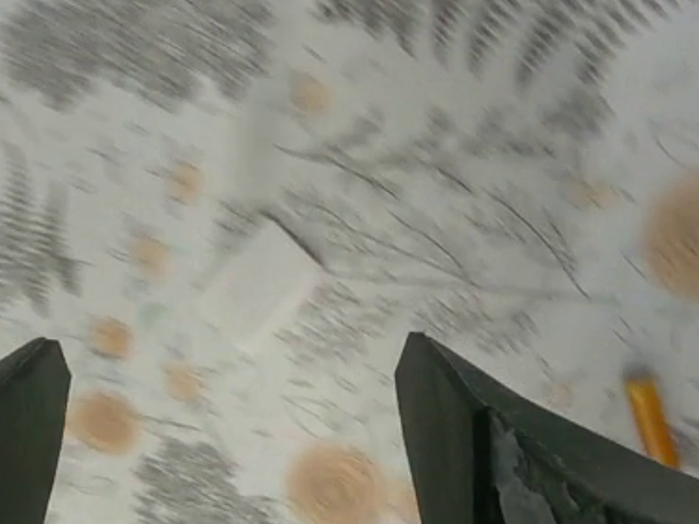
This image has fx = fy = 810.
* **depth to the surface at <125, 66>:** 324 millimeters
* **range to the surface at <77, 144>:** 332 millimeters
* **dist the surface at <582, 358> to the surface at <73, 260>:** 211 millimeters
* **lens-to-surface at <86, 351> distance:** 346 millimeters
